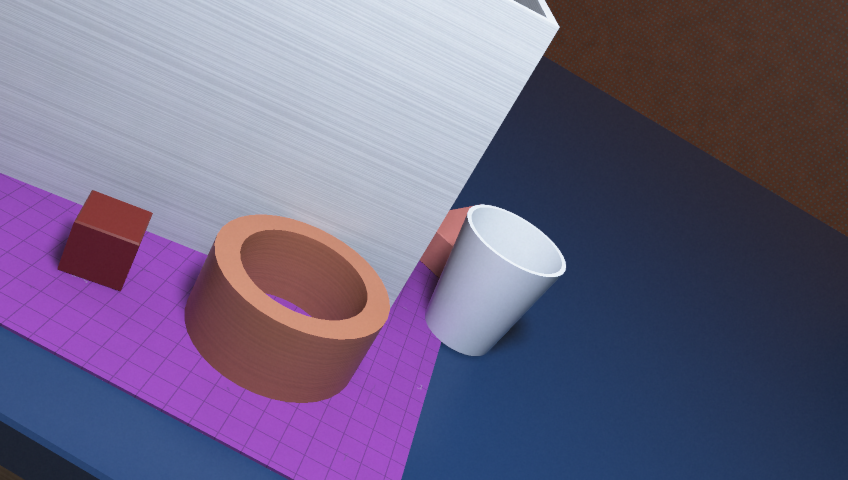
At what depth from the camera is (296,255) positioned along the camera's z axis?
1.670 ft

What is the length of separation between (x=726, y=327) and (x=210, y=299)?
57.7cm

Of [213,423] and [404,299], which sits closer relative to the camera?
[213,423]

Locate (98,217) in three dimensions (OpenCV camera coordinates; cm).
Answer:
(-17.1, -1.2, 44.5)

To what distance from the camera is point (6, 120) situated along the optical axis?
0.476 m

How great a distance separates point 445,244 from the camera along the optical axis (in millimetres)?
632

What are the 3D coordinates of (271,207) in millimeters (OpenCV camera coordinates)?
(-91, -19, 508)

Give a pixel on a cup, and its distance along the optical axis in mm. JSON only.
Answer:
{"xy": [489, 280], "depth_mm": 536}

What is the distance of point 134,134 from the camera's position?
18.98 inches

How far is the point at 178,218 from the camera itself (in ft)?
1.675

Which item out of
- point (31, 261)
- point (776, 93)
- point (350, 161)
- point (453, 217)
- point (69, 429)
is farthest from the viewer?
point (776, 93)

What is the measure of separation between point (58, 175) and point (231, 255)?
127 millimetres

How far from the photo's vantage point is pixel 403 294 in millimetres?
597

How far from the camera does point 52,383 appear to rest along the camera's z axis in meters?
0.391

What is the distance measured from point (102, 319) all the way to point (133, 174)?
0.098m

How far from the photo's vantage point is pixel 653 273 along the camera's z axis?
2.839ft

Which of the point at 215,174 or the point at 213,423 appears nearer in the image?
the point at 213,423

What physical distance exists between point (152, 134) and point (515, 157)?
0.532 meters
